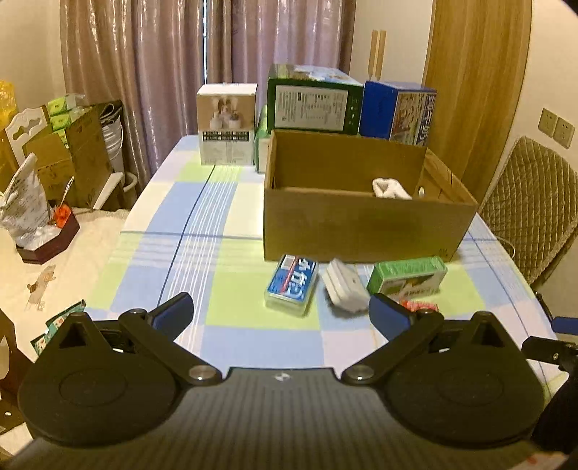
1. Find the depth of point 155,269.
roughly 38.8 centimetres
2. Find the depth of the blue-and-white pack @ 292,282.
roughly 34.8 centimetres
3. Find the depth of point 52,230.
roughly 73.2 centimetres
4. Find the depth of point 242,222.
roughly 48.8 centimetres
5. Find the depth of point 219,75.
roughly 132.5 centimetres
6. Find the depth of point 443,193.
roughly 44.7 centimetres
